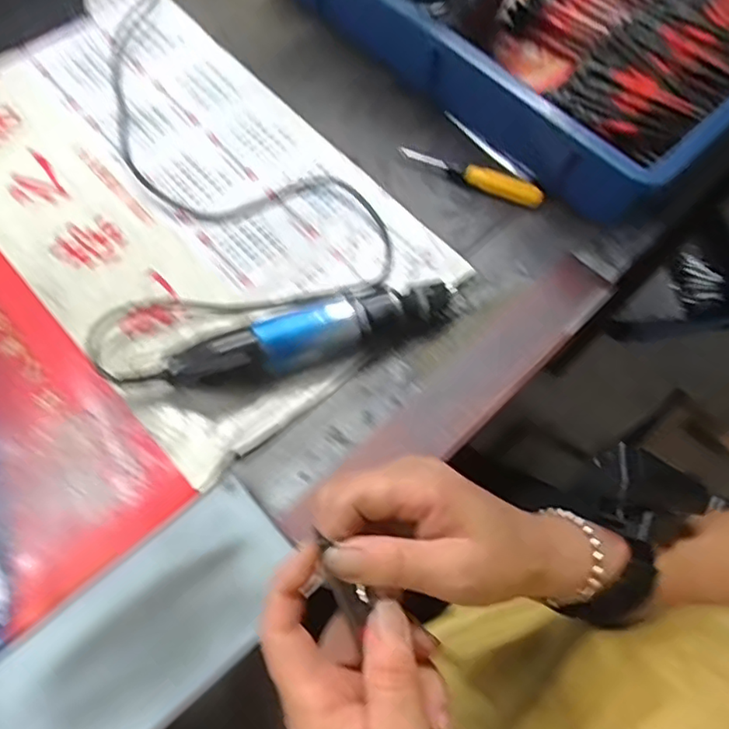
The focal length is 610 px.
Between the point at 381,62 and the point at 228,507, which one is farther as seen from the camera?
the point at 381,62

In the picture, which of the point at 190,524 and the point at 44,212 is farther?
the point at 44,212

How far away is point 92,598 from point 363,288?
288 mm

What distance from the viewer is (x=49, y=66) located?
567 mm

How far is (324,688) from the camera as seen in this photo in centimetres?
25.5

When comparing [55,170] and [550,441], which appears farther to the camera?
[550,441]

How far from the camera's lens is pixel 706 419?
85.7 cm

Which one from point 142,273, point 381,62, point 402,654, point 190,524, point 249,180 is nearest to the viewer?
point 402,654

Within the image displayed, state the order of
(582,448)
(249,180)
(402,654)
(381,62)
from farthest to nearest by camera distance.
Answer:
(582,448), (381,62), (249,180), (402,654)

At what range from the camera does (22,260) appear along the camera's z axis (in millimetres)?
475

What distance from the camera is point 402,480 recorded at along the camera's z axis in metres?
0.27

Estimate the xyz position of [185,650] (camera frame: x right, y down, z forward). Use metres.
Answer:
(-0.111, 0.177, 0.365)

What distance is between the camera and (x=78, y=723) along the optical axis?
336mm

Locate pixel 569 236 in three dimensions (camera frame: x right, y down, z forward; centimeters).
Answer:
(17.3, -10.8, 52.4)

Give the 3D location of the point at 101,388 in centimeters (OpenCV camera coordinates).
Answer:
(-19.0, 1.7, 43.1)

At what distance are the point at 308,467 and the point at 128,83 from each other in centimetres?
40.8

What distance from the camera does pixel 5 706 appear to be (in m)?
0.34

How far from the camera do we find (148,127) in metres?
0.54

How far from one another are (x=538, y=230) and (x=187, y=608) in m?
0.40

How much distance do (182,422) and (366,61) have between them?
39.6cm

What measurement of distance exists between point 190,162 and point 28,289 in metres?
0.17

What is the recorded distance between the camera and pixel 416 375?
455 mm

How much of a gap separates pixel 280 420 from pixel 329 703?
0.21 meters
